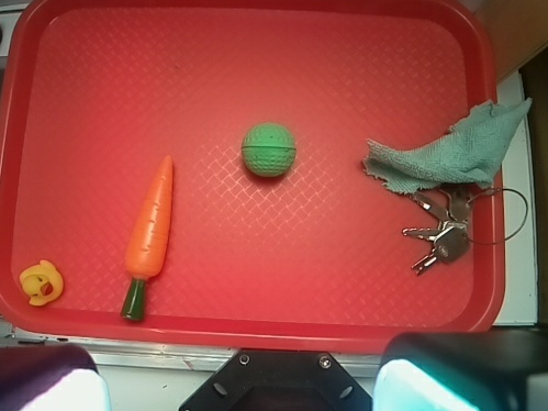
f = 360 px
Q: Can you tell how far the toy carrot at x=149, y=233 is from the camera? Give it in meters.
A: Estimated at 0.281 meters.
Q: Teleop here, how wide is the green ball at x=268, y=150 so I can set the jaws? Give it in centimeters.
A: Something like 4.2 centimeters.
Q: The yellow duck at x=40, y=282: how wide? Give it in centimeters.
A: Maybe 3.2 centimeters.
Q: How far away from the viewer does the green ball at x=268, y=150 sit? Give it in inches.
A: Maybe 10.9 inches.
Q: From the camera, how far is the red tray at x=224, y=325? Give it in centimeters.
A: The red tray at x=224, y=325 sits about 28.4 centimeters away.
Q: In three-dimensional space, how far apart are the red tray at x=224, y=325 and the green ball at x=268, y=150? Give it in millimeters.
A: About 140 millimeters.
